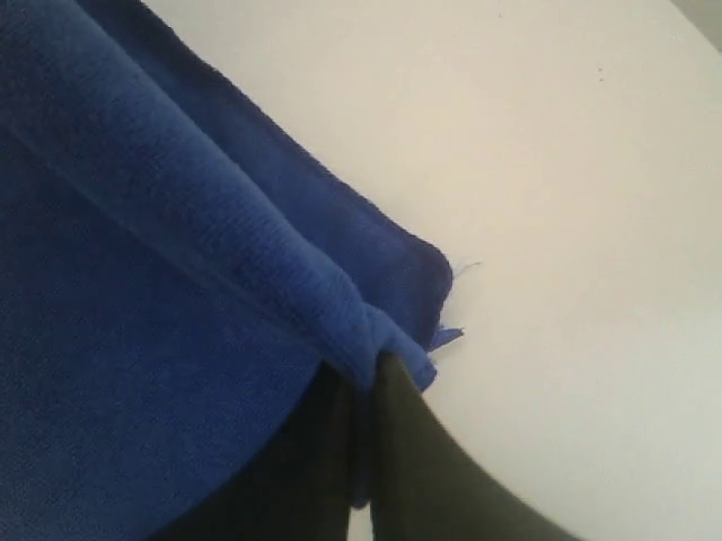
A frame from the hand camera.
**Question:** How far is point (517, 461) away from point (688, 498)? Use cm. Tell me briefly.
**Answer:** It comes to 8.4 cm.

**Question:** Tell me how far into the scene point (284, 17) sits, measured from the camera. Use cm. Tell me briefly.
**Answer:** 23.2 cm from the camera.

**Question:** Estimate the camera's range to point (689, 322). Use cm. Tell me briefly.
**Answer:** 26.1 cm or so.

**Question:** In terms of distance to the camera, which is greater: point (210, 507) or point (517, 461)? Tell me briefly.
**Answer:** Point (517, 461) is the farther one.

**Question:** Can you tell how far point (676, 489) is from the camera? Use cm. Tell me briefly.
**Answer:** Estimated at 23.1 cm.

